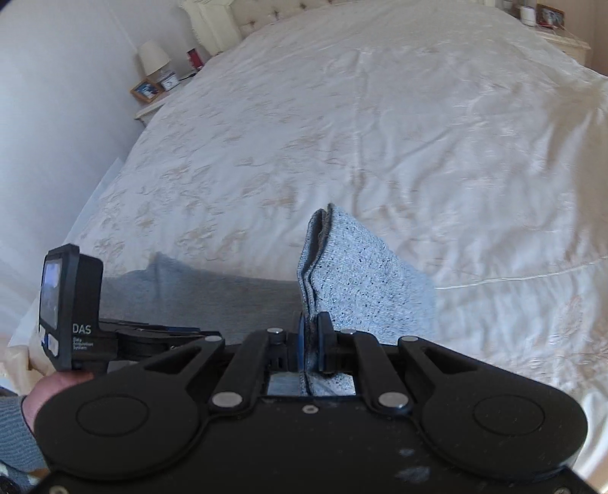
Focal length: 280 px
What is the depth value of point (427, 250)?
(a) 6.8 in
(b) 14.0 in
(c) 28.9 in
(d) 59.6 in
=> b
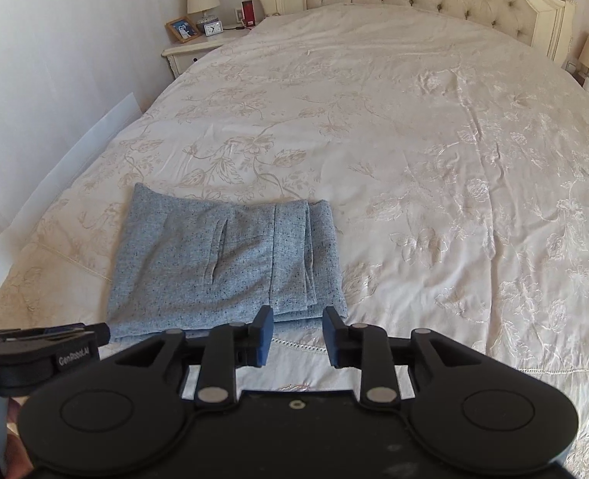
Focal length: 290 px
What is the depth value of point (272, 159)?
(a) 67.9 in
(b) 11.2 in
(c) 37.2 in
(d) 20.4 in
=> d
